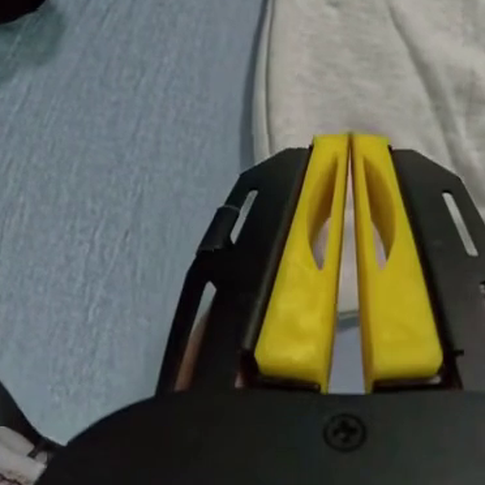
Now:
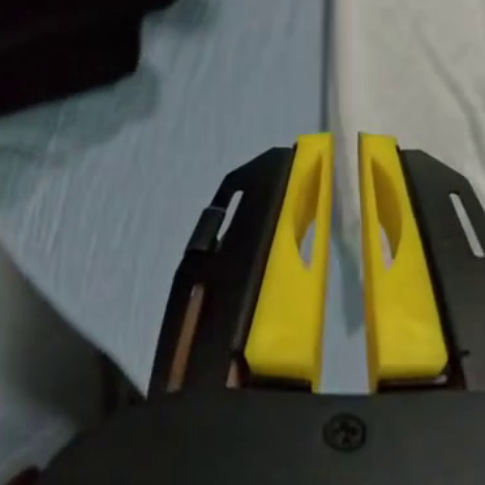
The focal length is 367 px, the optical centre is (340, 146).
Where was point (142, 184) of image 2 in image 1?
[24, 140]
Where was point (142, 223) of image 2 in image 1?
[16, 188]
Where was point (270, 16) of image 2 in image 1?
out of view
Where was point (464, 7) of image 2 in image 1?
out of view
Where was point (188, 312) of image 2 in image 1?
on the gripper
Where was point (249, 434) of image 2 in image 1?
on the gripper
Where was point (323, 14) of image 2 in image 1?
out of view
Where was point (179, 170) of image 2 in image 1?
[65, 127]
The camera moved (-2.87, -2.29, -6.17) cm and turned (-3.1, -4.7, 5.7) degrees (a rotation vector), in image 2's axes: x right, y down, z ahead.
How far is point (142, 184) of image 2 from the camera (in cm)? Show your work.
Same point in image 1: (24, 140)
Lens distortion: too large to triangulate
Depth by eye ≈ 24.8 cm
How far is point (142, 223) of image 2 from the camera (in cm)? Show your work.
Same point in image 1: (16, 188)
Lens distortion: too large to triangulate
Depth by eye ≈ 24.2 cm
